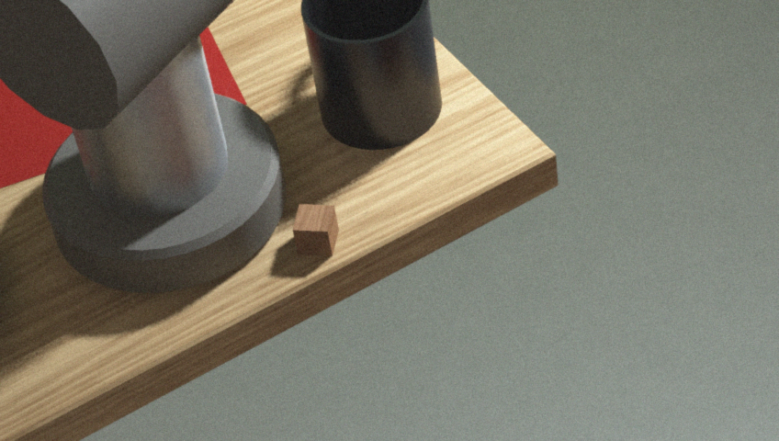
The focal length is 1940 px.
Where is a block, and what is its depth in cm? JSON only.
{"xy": [315, 230], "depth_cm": 108.5}
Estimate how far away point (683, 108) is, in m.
2.47
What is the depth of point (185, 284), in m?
1.08
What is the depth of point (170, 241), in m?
1.07
